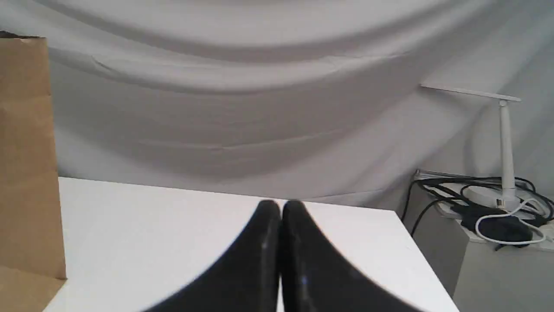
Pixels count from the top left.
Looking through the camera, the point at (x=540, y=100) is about 103.9 cm away.
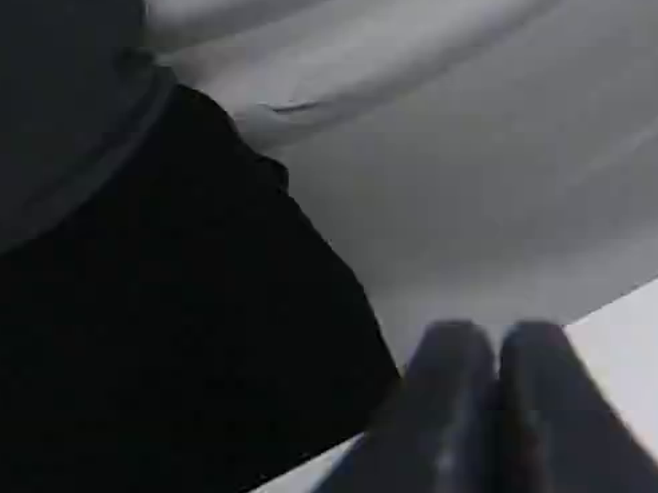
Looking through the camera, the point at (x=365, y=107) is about 87.5 cm away.
